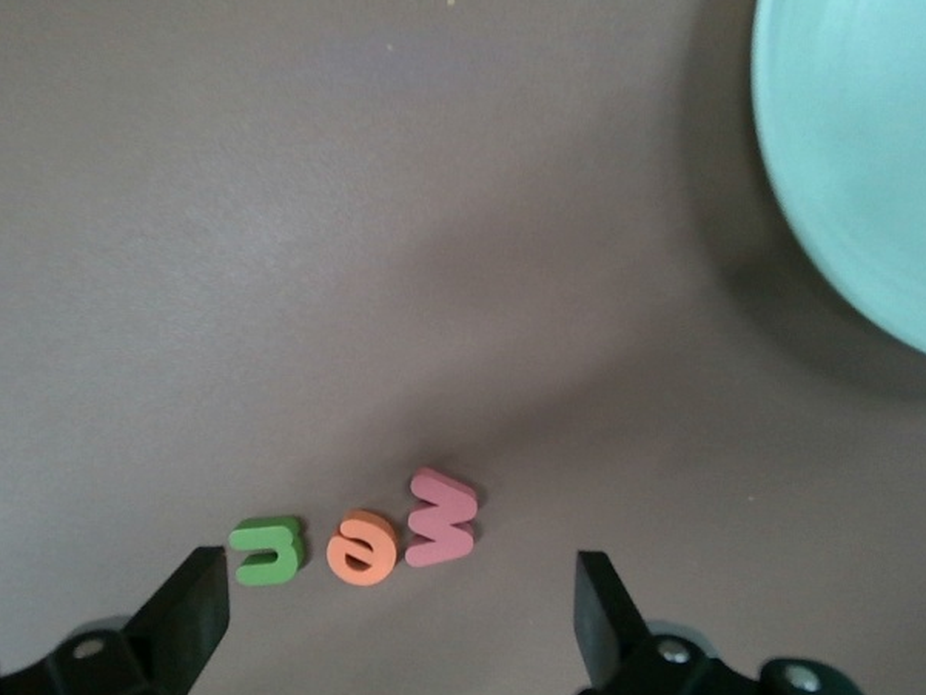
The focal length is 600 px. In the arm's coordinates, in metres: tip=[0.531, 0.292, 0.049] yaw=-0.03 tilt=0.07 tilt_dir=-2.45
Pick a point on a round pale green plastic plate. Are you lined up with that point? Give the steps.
Round pale green plastic plate: at (845, 43)
Going straight down, the gripper lands at: (422, 490)
Gap right in the picture: about 0.133 m
Gap up in the picture: about 0.148 m
Picture right, in the arm's axes = (cos(yaw), sin(yaw)) = (cos(-0.03), sin(-0.03)) = (1.000, -0.030)
Picture up, in the arm's axes = (-sin(yaw), cos(yaw)) = (0.030, 1.000)
Move = gap right * picture right + gap up * picture up = 0.133 * (1.000, -0.030) + 0.148 * (0.030, 1.000) = (0.137, 0.144) m
Target = tip + move = (0.531, 0.292) + (0.137, 0.144) = (0.668, 0.436) m
Length of the move = sqrt(0.137^2 + 0.144^2) = 0.199 m
Lined up (within 0.02 m)? 0.199 >= 0.02, so no
